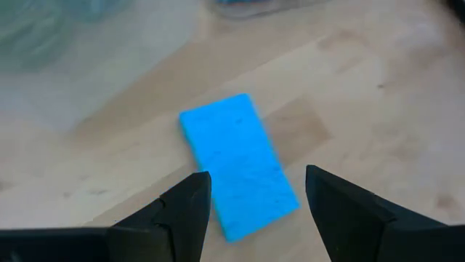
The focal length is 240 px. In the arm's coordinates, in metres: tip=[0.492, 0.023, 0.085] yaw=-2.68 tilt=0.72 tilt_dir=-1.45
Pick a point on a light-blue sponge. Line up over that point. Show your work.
Light-blue sponge: pixel (252, 193)
Spot straight below the gripper: (222, 187)
Offset right in the picture ~ 0.023 m
Offset up in the picture ~ -0.004 m
Picture right, in the arm's axes = (cos(yaw), sin(yaw)) = (cos(-2.68), sin(-2.68)) = (-0.895, -0.445)
Picture up, in the arm's axes = (-sin(yaw), cos(yaw)) = (0.445, -0.895)
Move = offset right * picture right + offset up * picture up = 0.023 * (-0.895, -0.445) + (-0.004) * (0.445, -0.895) = (-0.022, -0.007) m
Target = tip + move = (0.492, 0.023) + (-0.022, -0.007) = (0.470, 0.016) m
Length of the move = sqrt((-0.022)**2 + (-0.007)**2) = 0.023 m
Lined up before moving (within 0.02 m)? 0.023 >= 0.02, so no
